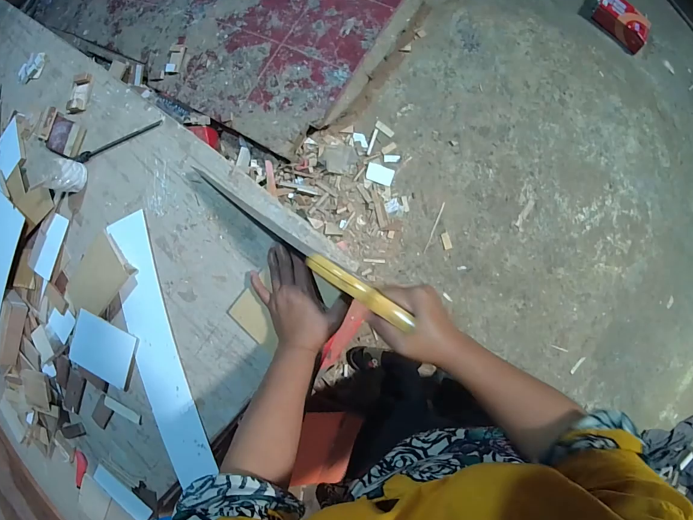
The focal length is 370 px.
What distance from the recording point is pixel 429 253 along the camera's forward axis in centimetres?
120.7

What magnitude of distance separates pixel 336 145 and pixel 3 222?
3.395ft

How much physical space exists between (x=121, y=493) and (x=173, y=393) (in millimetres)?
340

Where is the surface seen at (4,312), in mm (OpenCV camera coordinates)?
(-743, 130, 550)

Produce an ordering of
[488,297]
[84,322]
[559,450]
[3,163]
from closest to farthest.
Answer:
1. [559,450]
2. [84,322]
3. [3,163]
4. [488,297]

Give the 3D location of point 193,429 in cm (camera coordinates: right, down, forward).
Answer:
(-25.8, 30.3, 56.2)

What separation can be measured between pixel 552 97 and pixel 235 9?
1251 mm

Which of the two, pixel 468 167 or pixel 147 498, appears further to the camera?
pixel 468 167

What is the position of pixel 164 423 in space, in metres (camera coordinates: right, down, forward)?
(-0.320, 0.307, 0.570)

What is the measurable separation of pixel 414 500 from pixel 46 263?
0.811 meters

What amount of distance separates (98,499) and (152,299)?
59.3 cm

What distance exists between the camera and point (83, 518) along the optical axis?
632 mm

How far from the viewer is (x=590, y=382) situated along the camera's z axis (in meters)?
1.090

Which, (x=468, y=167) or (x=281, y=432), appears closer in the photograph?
(x=281, y=432)

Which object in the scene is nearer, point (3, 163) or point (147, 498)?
point (147, 498)

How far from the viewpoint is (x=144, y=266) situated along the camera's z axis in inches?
22.76

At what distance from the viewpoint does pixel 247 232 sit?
550 millimetres

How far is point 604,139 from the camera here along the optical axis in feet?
3.496

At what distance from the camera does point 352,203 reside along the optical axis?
122.5cm

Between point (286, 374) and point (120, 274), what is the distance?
0.367 meters

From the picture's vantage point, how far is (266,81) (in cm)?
117.0

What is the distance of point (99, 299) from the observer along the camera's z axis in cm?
57.9

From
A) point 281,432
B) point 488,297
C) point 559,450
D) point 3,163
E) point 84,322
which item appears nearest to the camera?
point 559,450
